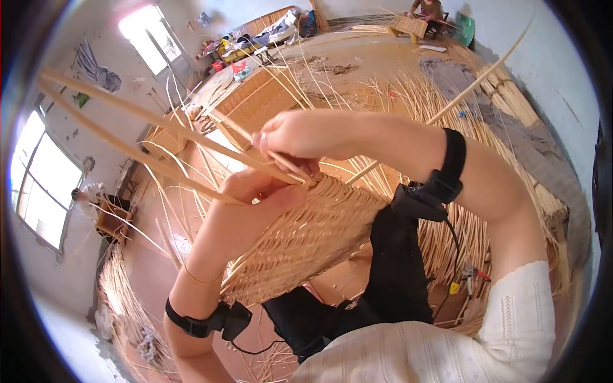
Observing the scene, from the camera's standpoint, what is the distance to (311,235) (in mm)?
301

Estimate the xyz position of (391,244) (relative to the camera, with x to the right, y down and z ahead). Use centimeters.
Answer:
(19.6, 14.0, 44.1)

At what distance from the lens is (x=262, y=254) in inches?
9.41

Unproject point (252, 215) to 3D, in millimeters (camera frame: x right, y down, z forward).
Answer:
(-49, 23, 155)

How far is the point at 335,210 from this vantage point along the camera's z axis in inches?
11.37

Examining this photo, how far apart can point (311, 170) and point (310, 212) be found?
0.055 m

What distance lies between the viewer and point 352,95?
1573 mm

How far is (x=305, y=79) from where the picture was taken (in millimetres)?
2013

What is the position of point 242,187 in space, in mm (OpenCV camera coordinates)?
(-62, 0, 165)

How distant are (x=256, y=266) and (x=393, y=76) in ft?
6.722

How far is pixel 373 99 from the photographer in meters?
1.484

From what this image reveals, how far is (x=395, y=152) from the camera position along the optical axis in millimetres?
171

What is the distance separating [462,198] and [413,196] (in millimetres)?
59

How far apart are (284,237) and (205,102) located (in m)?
3.411

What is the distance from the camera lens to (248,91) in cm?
165.6

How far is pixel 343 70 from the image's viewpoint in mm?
1890
